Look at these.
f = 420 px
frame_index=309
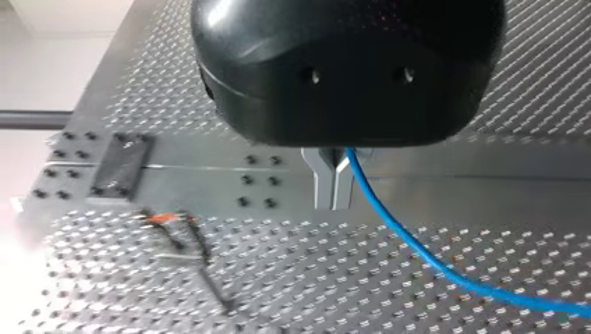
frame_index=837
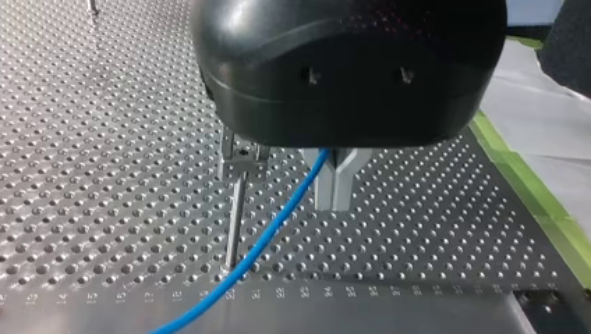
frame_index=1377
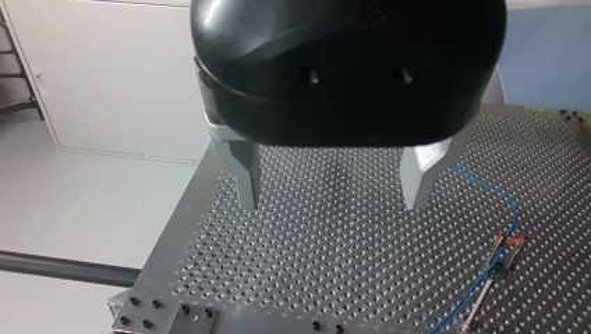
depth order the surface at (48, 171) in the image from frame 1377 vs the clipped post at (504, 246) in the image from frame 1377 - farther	The surface at (48, 171) in the image from frame 1377
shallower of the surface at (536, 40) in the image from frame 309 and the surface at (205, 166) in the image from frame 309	The surface at (205, 166) in the image from frame 309
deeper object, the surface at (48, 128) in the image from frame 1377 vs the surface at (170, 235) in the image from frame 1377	The surface at (48, 128) in the image from frame 1377
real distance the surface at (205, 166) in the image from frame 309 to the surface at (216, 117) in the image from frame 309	3 in
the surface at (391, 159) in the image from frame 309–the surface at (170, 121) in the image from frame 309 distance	11 in
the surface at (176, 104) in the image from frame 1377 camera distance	66 in
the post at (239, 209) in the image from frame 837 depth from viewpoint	12 in
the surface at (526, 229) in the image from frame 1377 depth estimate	28 in
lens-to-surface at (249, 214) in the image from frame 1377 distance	28 in
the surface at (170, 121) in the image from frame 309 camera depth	22 in
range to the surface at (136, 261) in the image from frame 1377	57 in
